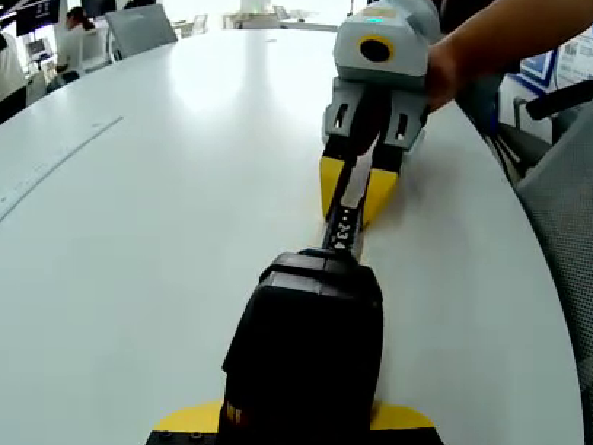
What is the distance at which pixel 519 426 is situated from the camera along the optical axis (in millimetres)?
114

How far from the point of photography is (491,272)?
20.7cm

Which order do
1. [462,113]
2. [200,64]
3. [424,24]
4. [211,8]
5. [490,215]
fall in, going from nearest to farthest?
[424,24], [490,215], [462,113], [200,64], [211,8]

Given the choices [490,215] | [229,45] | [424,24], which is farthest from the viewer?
[229,45]

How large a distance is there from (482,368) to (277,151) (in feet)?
0.92

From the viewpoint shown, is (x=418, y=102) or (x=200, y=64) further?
(x=200, y=64)

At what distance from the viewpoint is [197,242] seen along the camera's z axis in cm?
22.0

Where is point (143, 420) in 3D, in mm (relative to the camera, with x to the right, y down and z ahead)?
(-81, 99, 121)

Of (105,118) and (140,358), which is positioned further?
(105,118)

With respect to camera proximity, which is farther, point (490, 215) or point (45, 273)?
point (490, 215)

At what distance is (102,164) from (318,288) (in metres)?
0.34

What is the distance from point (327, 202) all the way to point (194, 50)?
1.01 m

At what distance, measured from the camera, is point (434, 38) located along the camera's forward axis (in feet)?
0.66

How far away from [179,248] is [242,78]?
483mm

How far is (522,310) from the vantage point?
179 mm

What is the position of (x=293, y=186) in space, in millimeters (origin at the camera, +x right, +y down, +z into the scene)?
(-3, -33, 279)

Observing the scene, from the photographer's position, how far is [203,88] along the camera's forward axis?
52.7cm

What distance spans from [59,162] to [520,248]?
55.4 cm

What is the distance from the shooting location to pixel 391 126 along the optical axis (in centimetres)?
23.7

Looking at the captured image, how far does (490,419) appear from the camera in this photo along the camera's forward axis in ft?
0.40

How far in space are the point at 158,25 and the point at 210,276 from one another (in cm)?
172.8

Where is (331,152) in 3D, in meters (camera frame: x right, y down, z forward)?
(0.028, -0.057, 0.246)

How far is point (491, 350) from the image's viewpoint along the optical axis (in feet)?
0.51
